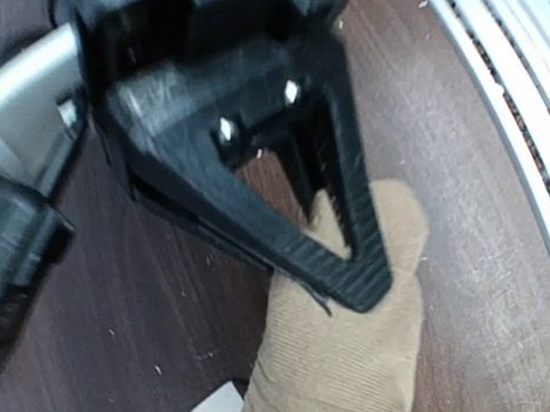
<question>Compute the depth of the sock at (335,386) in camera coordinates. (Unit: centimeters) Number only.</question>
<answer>9.5</answer>
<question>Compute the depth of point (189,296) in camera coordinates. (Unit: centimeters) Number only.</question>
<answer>26.5</answer>
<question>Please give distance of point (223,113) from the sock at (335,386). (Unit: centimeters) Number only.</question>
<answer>7.4</answer>
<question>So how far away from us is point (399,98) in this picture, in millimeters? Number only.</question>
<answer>258</answer>
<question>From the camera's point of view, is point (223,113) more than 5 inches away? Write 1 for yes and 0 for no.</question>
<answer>0</answer>
